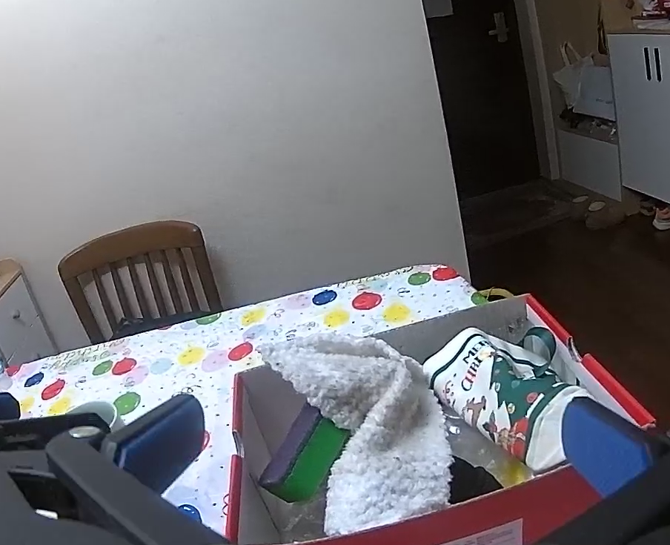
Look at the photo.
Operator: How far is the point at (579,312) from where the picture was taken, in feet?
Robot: Its depth is about 6.4 feet.
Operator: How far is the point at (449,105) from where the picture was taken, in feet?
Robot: Its depth is about 9.9 feet.
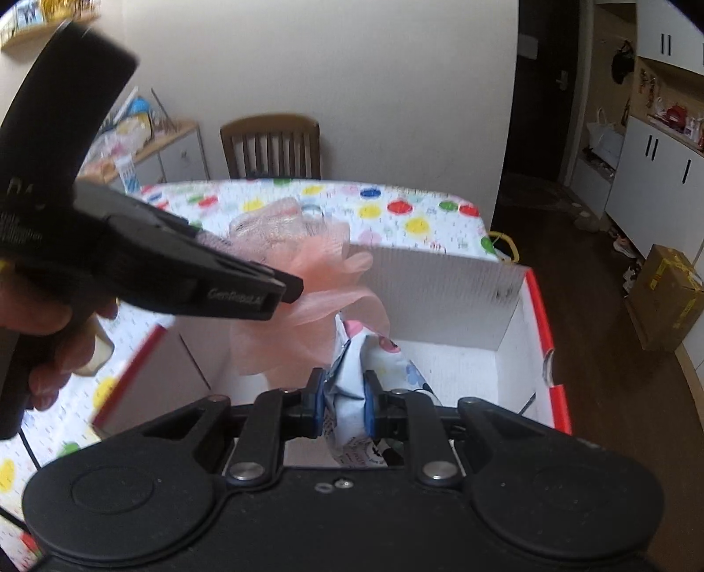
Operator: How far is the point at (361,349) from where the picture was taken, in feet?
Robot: Its depth is about 0.5 feet.
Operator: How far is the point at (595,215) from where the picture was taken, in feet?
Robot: Its depth is about 6.4 feet.
